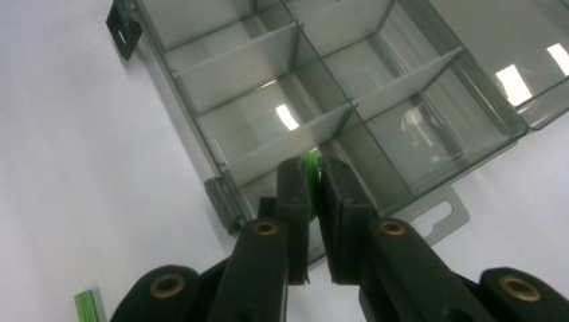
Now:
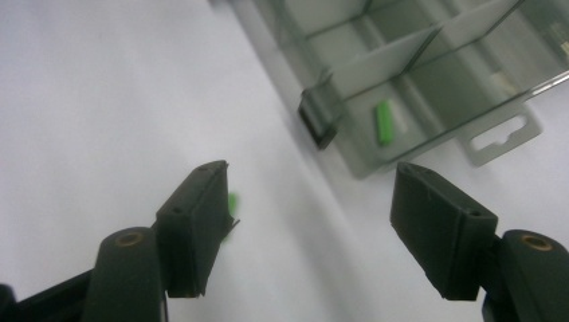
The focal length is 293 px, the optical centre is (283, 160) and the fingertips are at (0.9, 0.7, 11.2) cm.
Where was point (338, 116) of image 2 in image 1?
[237, 217]
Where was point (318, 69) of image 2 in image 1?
[213, 163]
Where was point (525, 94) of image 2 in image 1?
[453, 178]
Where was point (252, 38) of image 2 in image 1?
[168, 104]
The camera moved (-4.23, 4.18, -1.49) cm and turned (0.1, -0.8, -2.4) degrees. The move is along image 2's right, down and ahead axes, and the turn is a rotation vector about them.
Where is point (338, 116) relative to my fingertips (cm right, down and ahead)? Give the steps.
In image 1: (237, 217)
Lens distortion: small
With the camera's turn undone = (237, 217) rotated by (-0.1, 0.8, 2.4) degrees = (239, 216)
Disparity in y = 216 − 116 = 100 px
Pixels from centre = 216 − 160 = 56 px
Depth = (focal length × move down − pixels from centre × move ahead) / disparity = (293 × 4.18 − 56 × (-1.49)) / 100 = (1224.74 − (-83.44)) / 100 = 1308.18 / 100 = 13.1 cm
Right of the camera = (x − centre x) × depth / focal length = (338 − 283) × 13.1 / 293 = 2.5 cm
Down from the camera = (y − centre y) × depth / focal length = (116 − 160) × 13.1 / 293 = -2.0 cm
Offset = (right, down, depth) − fingertips = (2.5, -2.0, 13.1) − (0.9, 0.7, 11.2) = (1.6, -2.7, 1.9) cm
Would closing now pinch that exact spot? no
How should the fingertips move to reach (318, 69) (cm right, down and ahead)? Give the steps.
In image 1: (213, 163)
Lens distortion: small
With the camera's turn undone = (213, 163) rotated by (-0.1, 0.8, 2.4) degrees = (217, 161)
Disparity in x = 217 − 318 = -101 px
Pixels from centre = 217 − 283 = -66 px
Depth = (focal length × move right − pixels from centre × move ahead) / disparity = (293 × (-4.23) − (-66) × (-1.49)) / (-101) = (-1239.39 − 98.34) / (-101) = -1337.73 / (-101) = 13.2 cm
Right of the camera = (x − centre x) × depth / focal length = (318 − 283) × 13.2 / 293 = 1.6 cm
Down from the camera = (y − centre y) × depth / focal length = (69 − 160) × 13.2 / 293 = -4.1 cm
Offset = (right, down, depth) − fingertips = (1.6, -4.1, 13.2) − (0.9, 0.7, 11.2) = (0.7, -4.8, 2.0) cm
Would closing now pinch that exact spot? no
